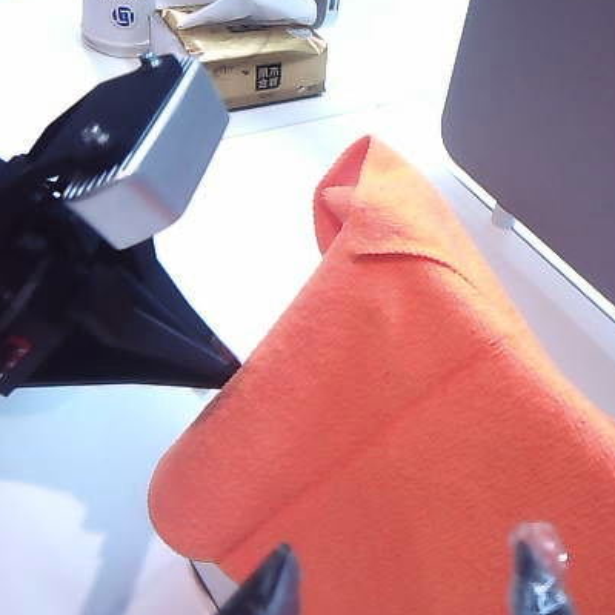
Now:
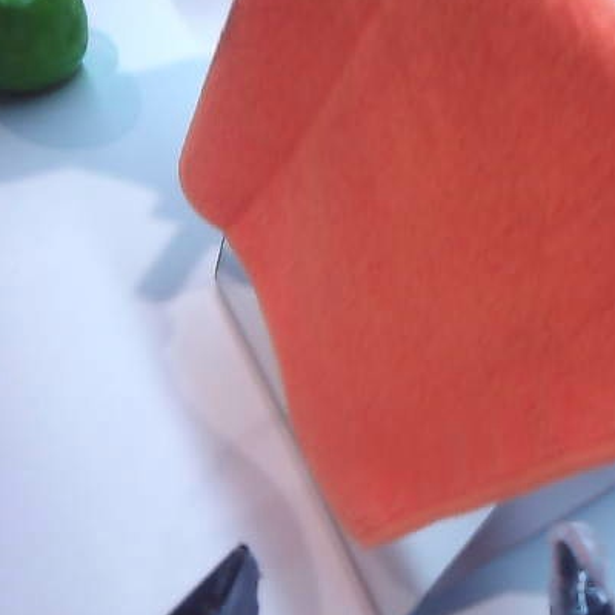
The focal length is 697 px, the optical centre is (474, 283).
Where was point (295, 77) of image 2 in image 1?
[318, 433]
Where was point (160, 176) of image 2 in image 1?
[107, 455]
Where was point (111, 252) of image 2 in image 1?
[68, 553]
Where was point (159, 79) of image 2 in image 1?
hidden
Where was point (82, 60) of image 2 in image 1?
hidden
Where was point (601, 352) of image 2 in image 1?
out of view
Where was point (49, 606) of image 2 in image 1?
out of view
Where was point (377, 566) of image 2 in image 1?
out of view
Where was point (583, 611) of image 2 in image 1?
on the gripper
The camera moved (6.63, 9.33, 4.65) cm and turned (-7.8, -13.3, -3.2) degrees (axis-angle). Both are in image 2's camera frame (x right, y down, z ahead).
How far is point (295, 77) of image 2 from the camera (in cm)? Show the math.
Match in image 1: (318, 433)
Lens distortion: small
With the camera's turn undone = (318, 433) rotated by (7.8, 13.3, 3.2) degrees = (479, 329)
Disparity in y = 329 - 77 = 252 px
Pixels from centre = 329 - 283 = 46 px
Depth = (focal length * move down - pixels from centre * move ahead) / disparity = (697 * 9.33 - 46 * 4.65) / 252 = (6503.01 - 213.9) / 252 = 6289.11 / 252 = 25.0 cm
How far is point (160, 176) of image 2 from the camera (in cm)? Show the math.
Match in image 1: (107, 455)
Lens distortion: small
With the camera's turn undone = (107, 455) rotated by (7.8, 13.3, 3.2) degrees = (294, 332)
Disparity in y = 332 - 176 = 156 px
Pixels from centre = 332 - 283 = 49 px
Depth = (focal length * move down - pixels from centre * move ahead) / disparity = (697 * 9.33 - 49 * 4.65) / 156 = (6503.01 - 227.85) / 156 = 6275.16 / 156 = 40.2 cm
